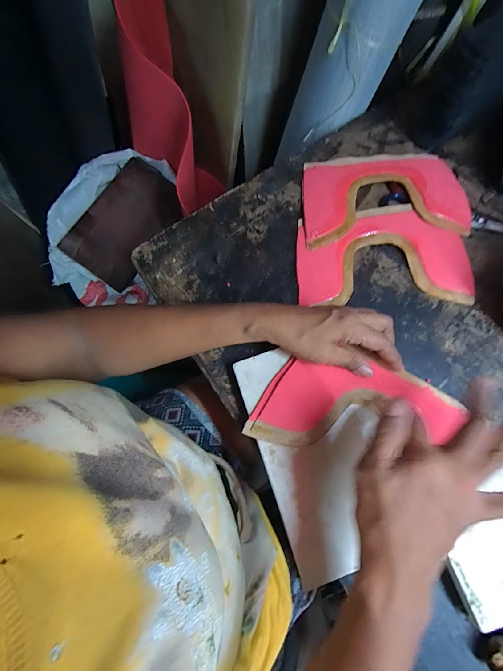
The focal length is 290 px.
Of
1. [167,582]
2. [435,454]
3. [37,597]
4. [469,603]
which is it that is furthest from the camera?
[469,603]

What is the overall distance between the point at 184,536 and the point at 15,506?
0.10 m

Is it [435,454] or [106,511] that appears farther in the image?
[435,454]

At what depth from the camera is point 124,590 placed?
0.509ft

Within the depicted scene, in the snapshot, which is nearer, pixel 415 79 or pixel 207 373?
pixel 207 373

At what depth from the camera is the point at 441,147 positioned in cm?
41.4

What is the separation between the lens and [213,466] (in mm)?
312

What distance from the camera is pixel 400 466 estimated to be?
0.20 metres

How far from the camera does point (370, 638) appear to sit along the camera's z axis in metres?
0.18

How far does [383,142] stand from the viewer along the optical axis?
1.371 ft

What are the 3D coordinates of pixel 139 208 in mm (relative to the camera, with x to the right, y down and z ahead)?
(-258, -296, 660)

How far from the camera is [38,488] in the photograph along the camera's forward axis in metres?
0.16

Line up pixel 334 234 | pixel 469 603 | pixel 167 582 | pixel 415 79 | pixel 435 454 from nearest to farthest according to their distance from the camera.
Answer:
pixel 167 582 < pixel 435 454 < pixel 469 603 < pixel 334 234 < pixel 415 79

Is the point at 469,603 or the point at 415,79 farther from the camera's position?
the point at 415,79

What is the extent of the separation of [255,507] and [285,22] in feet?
2.37

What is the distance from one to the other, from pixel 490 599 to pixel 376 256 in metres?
0.36

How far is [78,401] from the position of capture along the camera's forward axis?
8.57 inches

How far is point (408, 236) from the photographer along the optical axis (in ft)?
1.21

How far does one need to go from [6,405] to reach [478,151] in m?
0.61

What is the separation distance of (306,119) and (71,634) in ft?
2.03

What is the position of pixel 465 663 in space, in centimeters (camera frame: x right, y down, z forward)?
(19.7, 30.0, 26.3)

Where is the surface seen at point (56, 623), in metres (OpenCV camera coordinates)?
(-0.094, 0.138, 0.138)

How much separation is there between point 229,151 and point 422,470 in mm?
569
